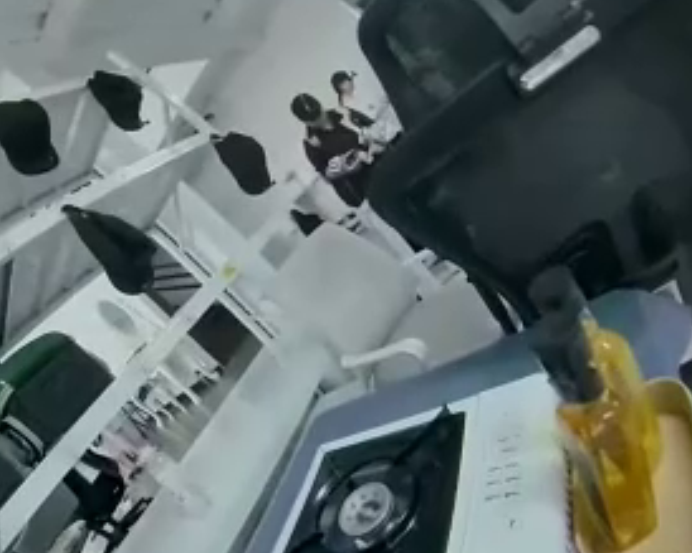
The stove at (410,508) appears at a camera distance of 0.3 metres.
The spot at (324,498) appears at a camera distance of 0.4 metres.
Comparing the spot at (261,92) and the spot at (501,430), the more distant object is the spot at (261,92).
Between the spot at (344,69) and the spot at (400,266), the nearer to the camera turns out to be the spot at (400,266).
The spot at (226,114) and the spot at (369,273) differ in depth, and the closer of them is the spot at (369,273).
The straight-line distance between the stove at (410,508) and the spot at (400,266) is 1.2 metres.
